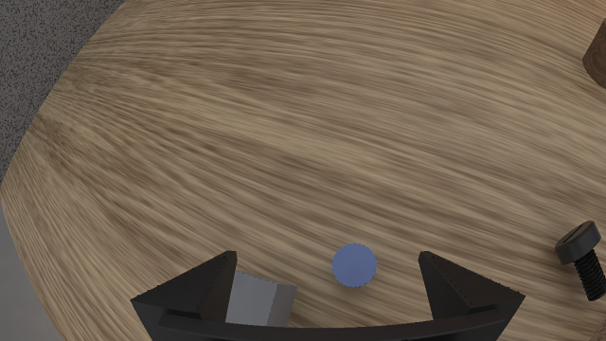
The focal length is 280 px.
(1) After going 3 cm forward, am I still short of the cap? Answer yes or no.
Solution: Yes
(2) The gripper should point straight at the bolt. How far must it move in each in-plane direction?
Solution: 19 cm to the right / 3 cm down
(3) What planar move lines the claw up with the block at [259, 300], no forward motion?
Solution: 4 cm to the left / 5 cm down
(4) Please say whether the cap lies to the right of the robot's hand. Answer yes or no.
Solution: Yes
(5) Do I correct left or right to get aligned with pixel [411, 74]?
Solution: Right
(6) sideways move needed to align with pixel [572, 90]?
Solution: 27 cm to the right
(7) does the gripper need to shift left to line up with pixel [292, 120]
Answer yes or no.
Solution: Yes
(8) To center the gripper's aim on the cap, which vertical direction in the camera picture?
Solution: Down
